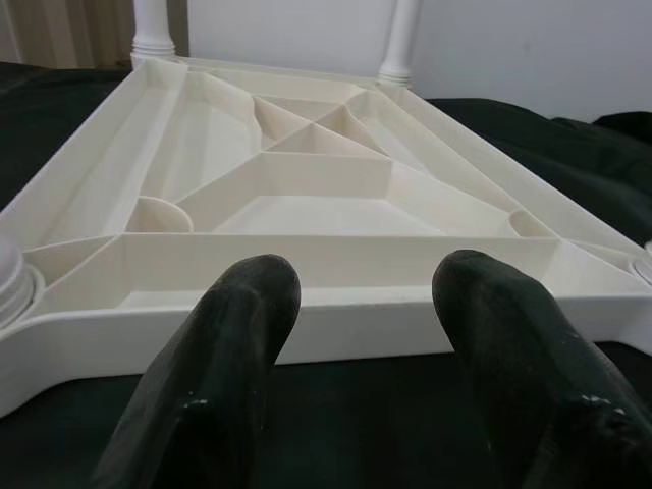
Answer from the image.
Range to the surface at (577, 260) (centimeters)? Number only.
24.0
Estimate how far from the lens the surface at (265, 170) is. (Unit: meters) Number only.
0.298
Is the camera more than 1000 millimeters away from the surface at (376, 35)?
no
